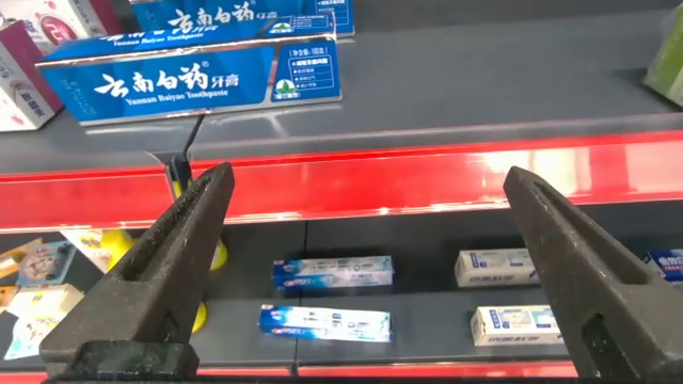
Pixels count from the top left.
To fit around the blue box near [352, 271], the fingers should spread 4.8cm.
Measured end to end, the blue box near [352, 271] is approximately 20.8cm.
